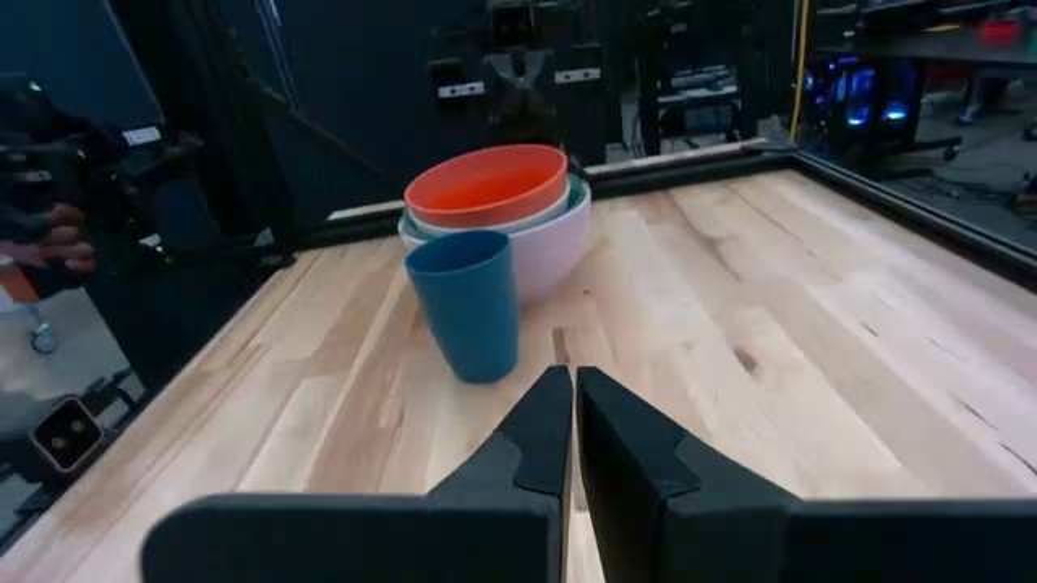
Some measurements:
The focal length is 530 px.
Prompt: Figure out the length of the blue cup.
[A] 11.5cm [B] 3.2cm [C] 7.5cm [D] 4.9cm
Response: [A]

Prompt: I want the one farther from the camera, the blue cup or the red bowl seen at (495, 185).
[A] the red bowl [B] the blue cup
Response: [A]

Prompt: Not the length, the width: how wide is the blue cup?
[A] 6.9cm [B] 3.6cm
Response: [A]

